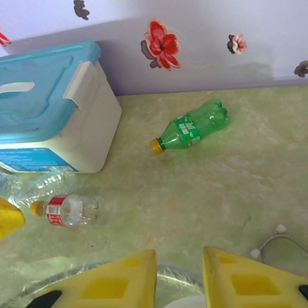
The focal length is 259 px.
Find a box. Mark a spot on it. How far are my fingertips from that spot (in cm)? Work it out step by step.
Where the fingertips would meet: at (179, 260), depth ≈ 9.3 cm
Box: at (34, 126), depth ≈ 40.9 cm
Ahead = object depth - fingertip depth = 40.9 - 9.3 = 31.6 cm
Right of the fingertips ≈ -22.5 cm
Down from the fingertips ≈ -8.9 cm
Total distance = √(ahead² + right² + down²) = √(31.6² + (-22.5)² + (-8.9)²) = 39.8 cm
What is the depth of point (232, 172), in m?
0.47
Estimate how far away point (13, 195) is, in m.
0.56
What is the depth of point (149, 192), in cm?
49.8
